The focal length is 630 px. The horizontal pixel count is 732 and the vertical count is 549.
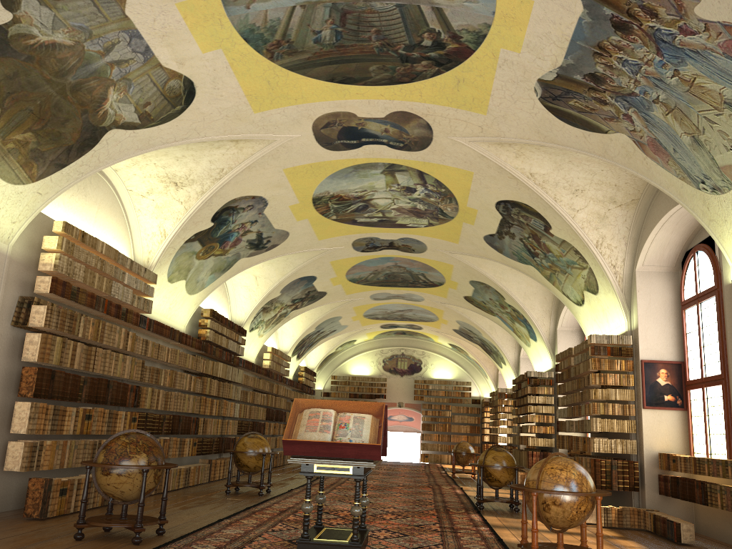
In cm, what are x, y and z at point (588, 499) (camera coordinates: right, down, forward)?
(278, 265, 792)

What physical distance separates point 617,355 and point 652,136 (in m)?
5.49

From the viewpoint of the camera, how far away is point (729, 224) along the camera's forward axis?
351 inches

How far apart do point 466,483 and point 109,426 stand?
1361 centimetres

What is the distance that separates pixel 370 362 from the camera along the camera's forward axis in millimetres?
39350

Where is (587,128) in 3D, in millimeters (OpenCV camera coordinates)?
(3563, -2558, 10206)

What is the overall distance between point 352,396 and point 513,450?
627 inches

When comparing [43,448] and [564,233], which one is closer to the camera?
[43,448]

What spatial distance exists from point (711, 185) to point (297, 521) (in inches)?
328

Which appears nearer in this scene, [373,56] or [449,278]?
[373,56]

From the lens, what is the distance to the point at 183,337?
16197 mm

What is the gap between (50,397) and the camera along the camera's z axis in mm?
10421

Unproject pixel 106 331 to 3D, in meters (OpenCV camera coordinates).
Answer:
(-5.02, 0.85, 12.23)

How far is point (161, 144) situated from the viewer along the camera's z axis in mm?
11495

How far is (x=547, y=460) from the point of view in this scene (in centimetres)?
823

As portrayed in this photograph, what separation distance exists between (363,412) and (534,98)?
5.76 m

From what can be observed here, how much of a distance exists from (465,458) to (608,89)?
18583mm

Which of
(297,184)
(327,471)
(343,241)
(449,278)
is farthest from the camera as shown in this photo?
(449,278)

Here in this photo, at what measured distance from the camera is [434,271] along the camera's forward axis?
900 inches

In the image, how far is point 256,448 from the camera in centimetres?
1496

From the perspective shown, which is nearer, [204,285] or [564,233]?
[564,233]

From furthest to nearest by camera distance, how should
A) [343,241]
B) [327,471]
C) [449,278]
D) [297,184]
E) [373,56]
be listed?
[449,278]
[343,241]
[297,184]
[373,56]
[327,471]

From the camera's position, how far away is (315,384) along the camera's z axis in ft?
129
